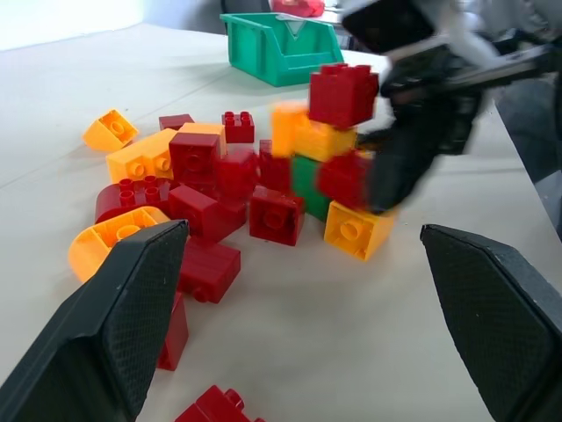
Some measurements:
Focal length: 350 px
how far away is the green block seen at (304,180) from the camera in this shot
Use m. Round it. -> Approx. 0.22 m
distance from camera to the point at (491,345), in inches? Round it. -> Approx. 3 in
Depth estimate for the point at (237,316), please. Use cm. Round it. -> Approx. 17 cm
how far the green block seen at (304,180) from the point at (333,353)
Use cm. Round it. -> Approx. 11 cm
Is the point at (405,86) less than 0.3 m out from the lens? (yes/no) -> Yes
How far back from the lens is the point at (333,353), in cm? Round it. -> Approx. 15 cm
